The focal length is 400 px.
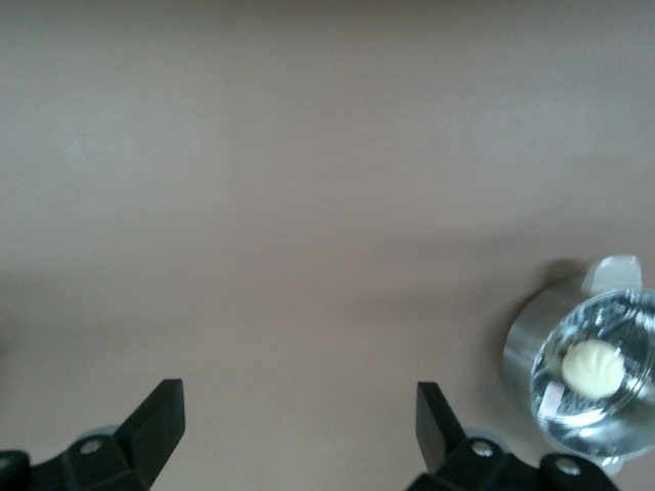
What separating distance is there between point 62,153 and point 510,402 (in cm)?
71.1

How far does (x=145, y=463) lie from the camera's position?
119 millimetres

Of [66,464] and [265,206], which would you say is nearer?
[66,464]

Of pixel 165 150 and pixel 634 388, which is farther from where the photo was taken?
pixel 634 388

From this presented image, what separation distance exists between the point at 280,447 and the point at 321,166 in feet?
1.35

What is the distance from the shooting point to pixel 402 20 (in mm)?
494

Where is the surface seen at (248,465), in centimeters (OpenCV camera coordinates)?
(-12.2, 32.6, 58.4)

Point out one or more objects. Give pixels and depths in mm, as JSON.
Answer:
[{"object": "steamer", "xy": [524, 343], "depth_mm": 531}]

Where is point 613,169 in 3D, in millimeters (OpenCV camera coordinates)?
(393, -108, 544)

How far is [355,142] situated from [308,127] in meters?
0.06

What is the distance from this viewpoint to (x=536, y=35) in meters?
0.51

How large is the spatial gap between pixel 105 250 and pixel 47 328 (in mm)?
138

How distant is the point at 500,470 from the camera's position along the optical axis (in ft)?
0.32

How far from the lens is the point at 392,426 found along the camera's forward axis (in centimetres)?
58.9

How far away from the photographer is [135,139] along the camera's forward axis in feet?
1.63

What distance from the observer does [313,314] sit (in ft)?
1.81

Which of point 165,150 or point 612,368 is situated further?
point 612,368

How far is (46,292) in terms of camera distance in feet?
1.71
